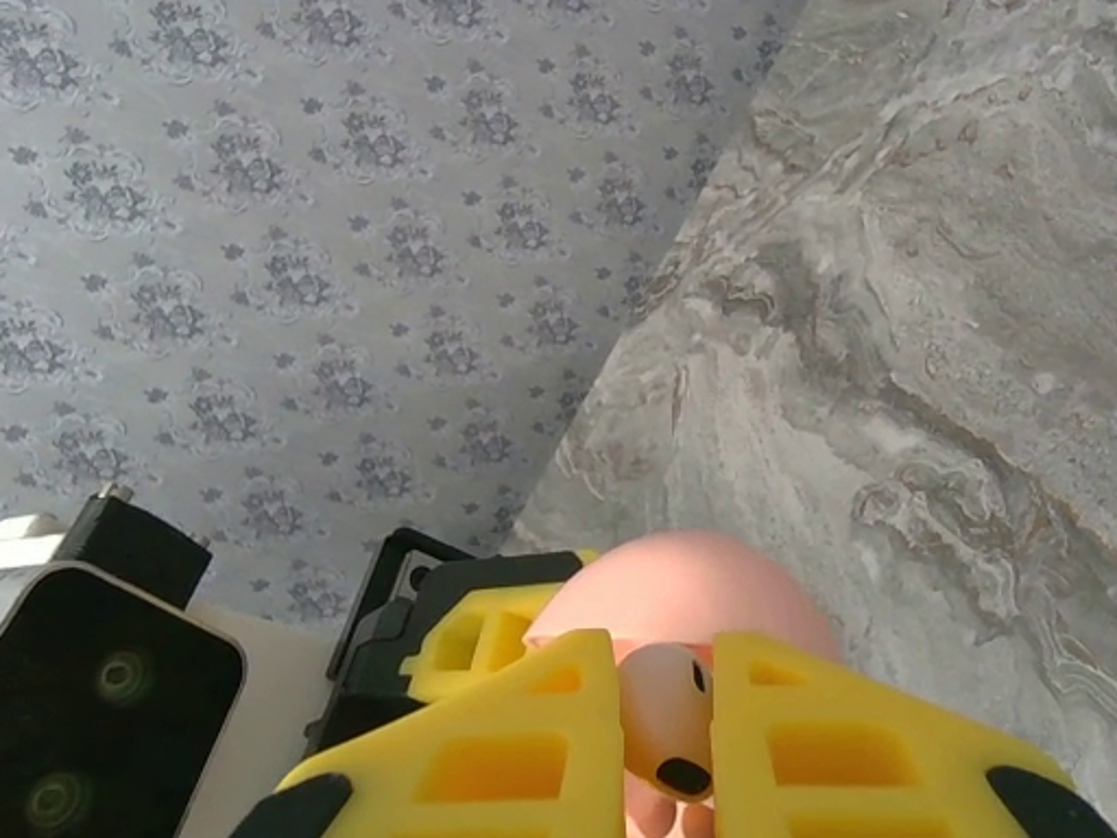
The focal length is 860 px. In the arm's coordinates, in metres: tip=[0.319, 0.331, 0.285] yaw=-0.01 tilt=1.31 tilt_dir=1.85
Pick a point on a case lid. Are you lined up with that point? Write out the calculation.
Case lid: at (688, 583)
Going straight down, the gripper lands at: (667, 676)
Offset right in the image ~ -0.003 m
Offset up in the image ~ 0.014 m
Image right, in the arm's axes = (cos(yaw), sin(yaw)) = (cos(-0.01), sin(-0.01)) = (1.000, -0.010)
Image up, in the arm's axes = (-sin(yaw), cos(yaw)) = (0.010, 1.000)
Move = offset right * image right + offset up * image up = -0.003 * (1.000, -0.010) + 0.014 * (0.010, 1.000) = (-0.003, 0.014) m
New position = tip + move = (0.319, 0.331) + (-0.003, 0.014) = (0.316, 0.345) m
Distance to move = sqrt((-0.003)**2 + 0.014**2) = 0.014 m
Lined up (within 0.02 m)? 0.014 < 0.02, so yes
